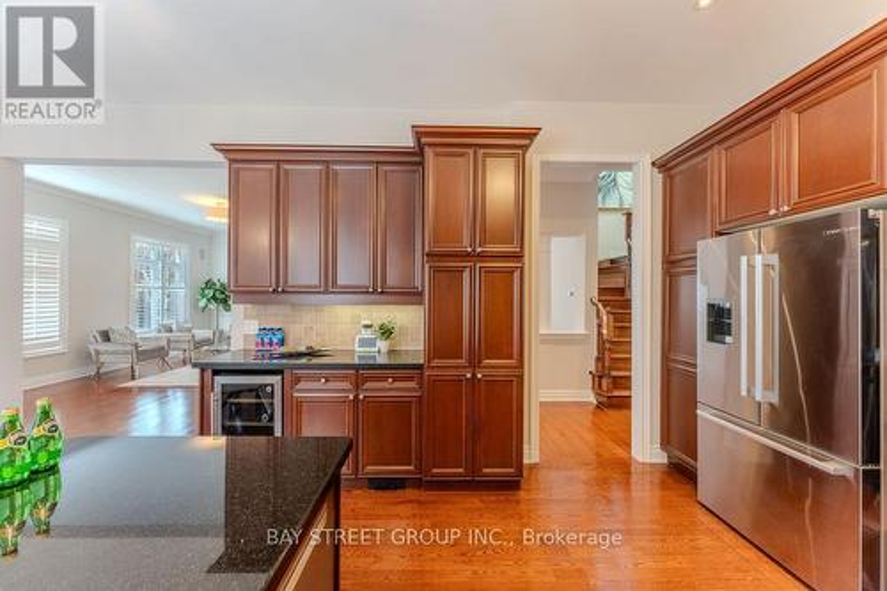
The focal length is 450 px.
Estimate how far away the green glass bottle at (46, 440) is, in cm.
124.7
